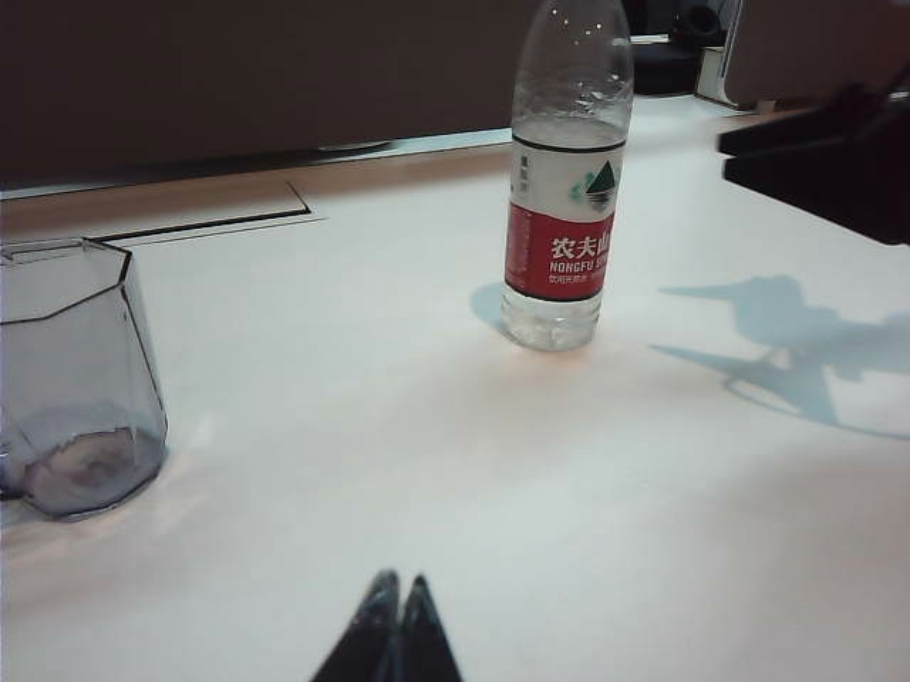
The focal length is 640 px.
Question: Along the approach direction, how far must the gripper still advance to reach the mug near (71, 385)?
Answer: ~14.6 cm

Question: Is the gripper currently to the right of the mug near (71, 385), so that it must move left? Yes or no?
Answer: yes

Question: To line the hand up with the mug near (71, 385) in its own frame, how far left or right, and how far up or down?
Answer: 14.6 cm to the left; 5.8 cm down

